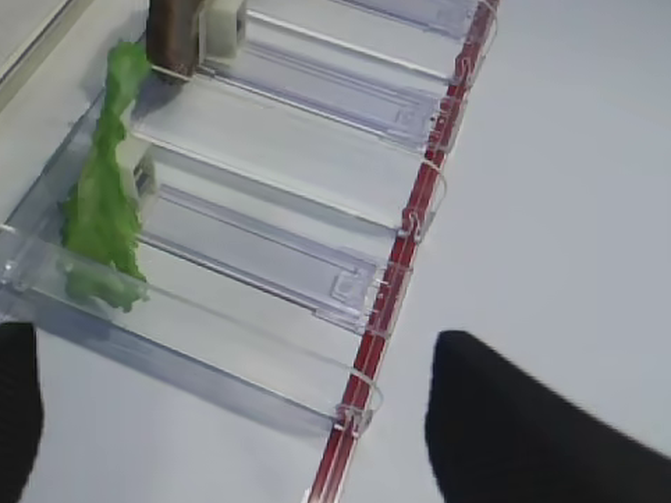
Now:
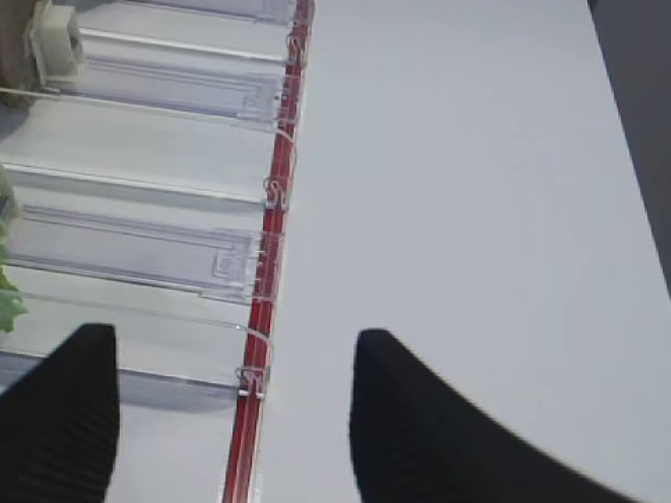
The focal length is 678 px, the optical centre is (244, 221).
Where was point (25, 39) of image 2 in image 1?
[195, 19]
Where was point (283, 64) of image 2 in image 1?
[446, 83]
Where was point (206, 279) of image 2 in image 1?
[323, 298]
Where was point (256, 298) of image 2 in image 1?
[370, 331]
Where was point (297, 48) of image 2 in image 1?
[465, 68]
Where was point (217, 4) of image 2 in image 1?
[390, 6]
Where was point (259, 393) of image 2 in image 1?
[355, 432]
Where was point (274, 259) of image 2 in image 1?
[396, 294]
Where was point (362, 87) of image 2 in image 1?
[528, 124]
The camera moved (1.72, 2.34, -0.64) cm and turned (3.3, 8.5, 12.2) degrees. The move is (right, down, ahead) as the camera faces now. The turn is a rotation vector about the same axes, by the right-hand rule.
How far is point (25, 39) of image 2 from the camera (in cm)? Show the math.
Same point in image 1: (195, 19)
Lens distortion: small
Corrected for the turn = (195, 19) rotated by (-3.3, -8.5, -12.2) degrees = (56, 82)
Parallax in y = 82 − 39 = 43 px
Pixels from centre = 82 − 221 = -139 px
Depth = (focal length × move down − pixels from centre × move ahead) / parallax = (678 × 2.34 − (-139) × (-0.64)) / 43 = (1586.52 − 88.96) / 43 = 1497.56 / 43 = 34.8 cm
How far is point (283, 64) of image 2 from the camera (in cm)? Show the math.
Same point in image 1: (446, 83)
Lens distortion: small
Corrected for the turn = (446, 83) rotated by (-3.3, -8.5, -12.2) degrees = (312, 99)
Parallax in y = 99 − 64 = 35 px
Pixels from centre = 99 − 221 = -122 px
Depth = (focal length × move down − pixels from centre × move ahead) / parallax = (678 × 2.34 − (-122) × (-0.64)) / 35 = (1586.52 − 78.08) / 35 = 1508.44 / 35 = 43.1 cm
